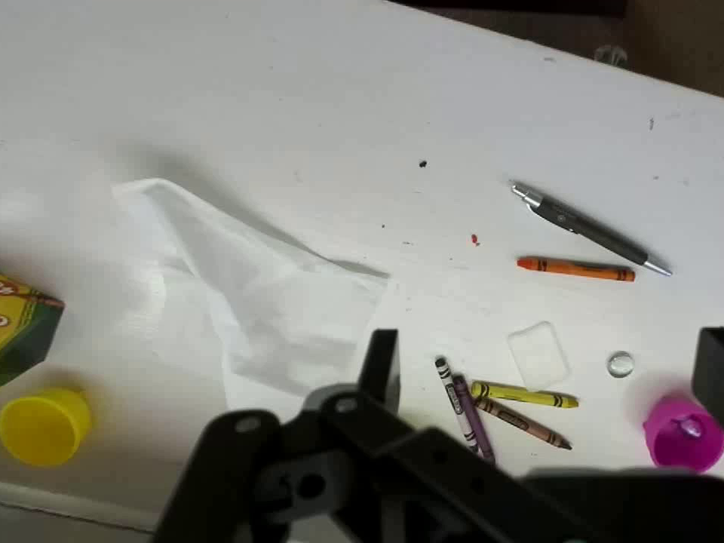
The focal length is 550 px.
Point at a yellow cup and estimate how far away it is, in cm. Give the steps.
Pixel: (42, 427)
Edges: (36, 393), (56, 465)
Span in pixels = sqrt((56 - 36)^2 + (465 - 393)^2) = 75 px
Real span: about 6.4 cm
Distance = focal length * real span / span in pixels = 550 * 6.4 / 75 = 46.9 cm
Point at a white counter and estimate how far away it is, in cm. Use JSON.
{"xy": [714, 189], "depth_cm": 42.4}
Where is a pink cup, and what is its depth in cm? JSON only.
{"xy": [682, 437], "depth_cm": 47.2}
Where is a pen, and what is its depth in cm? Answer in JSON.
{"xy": [593, 230], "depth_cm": 42.7}
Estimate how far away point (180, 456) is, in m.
0.50
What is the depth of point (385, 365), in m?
0.14
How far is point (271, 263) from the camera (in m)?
0.43
